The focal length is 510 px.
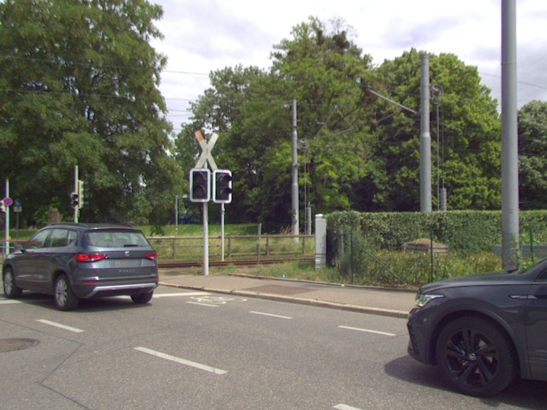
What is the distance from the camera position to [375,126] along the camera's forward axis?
160 feet

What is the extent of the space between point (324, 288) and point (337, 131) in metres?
28.2

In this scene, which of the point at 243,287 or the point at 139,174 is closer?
the point at 243,287

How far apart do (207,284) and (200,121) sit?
204 feet

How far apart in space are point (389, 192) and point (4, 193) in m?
27.9

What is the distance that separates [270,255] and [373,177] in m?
19.2

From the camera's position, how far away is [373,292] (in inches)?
438

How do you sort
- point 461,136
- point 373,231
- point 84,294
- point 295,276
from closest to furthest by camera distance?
point 84,294
point 295,276
point 373,231
point 461,136

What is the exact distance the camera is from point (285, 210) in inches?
1712

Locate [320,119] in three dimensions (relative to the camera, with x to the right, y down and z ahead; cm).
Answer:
(331, -589, 3619)

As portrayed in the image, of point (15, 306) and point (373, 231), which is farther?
point (373, 231)

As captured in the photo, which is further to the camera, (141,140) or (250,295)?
(141,140)

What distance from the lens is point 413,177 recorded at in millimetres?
39377

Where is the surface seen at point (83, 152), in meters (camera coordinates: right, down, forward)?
(-10.17, -2.70, 27.91)

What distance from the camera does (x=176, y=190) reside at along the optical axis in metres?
33.6

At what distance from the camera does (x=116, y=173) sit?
30741mm

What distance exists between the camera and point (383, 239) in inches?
649

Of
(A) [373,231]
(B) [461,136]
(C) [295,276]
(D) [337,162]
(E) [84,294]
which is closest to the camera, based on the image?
(E) [84,294]

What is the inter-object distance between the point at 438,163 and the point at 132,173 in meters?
23.1

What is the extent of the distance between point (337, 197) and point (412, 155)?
821cm

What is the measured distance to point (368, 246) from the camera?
509 inches

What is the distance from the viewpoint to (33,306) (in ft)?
33.1

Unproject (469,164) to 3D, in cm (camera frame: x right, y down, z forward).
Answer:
(1564, -314, 4028)
